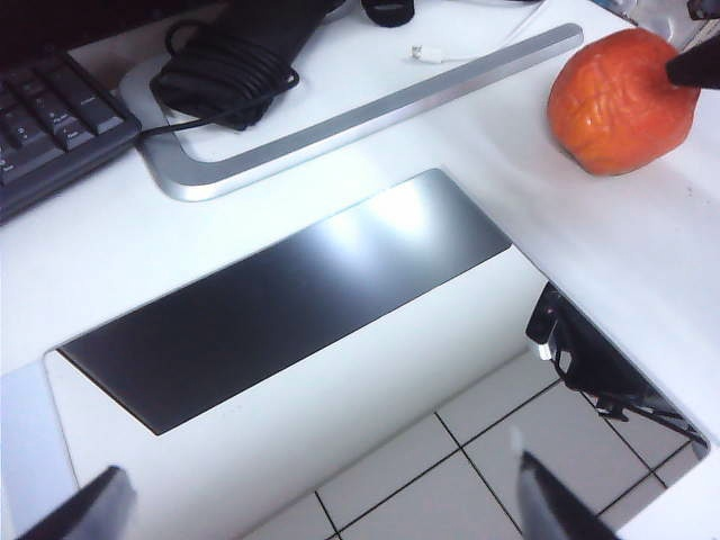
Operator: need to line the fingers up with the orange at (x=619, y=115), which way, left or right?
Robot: Right
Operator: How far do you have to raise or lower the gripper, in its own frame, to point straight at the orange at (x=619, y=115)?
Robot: Up: 2.2 centimeters
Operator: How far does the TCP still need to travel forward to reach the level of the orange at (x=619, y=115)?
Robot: 20.3 centimeters
